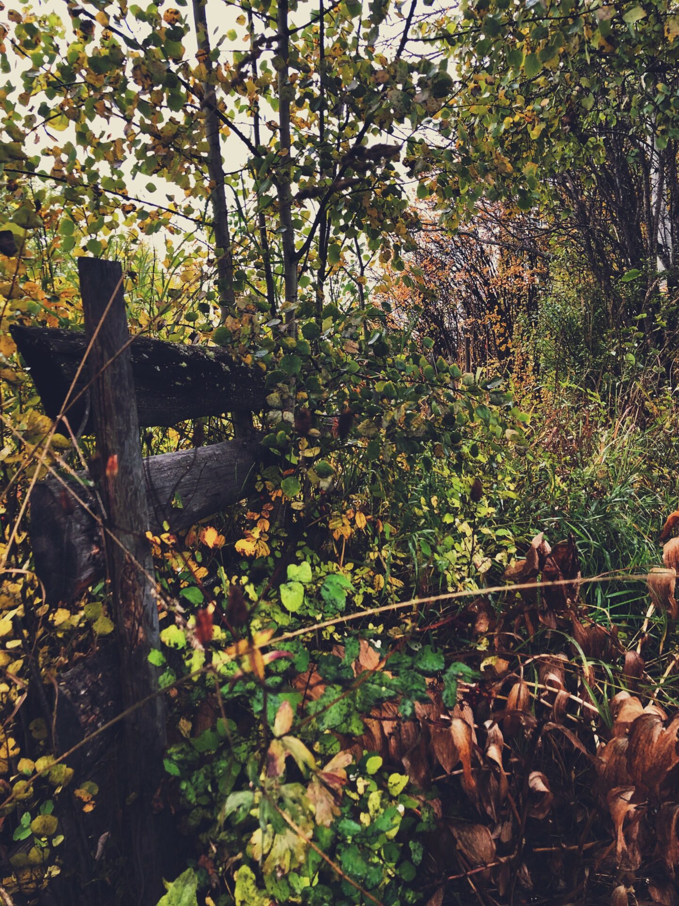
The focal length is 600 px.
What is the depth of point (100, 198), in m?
1.647
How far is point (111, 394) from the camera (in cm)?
129.2
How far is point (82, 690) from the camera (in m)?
1.272
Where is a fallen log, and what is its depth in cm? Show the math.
Pixel: (152, 373)
Edge pixels: (23, 359), (262, 393)
Size in pixels = sqrt((262 - 23)^2 + (393 - 359)^2) = 241 px
True size: about 59.5 cm
Distance from the camera = focal length * true size / size in pixels = 600 * 59.5 / 241 = 148.1 cm
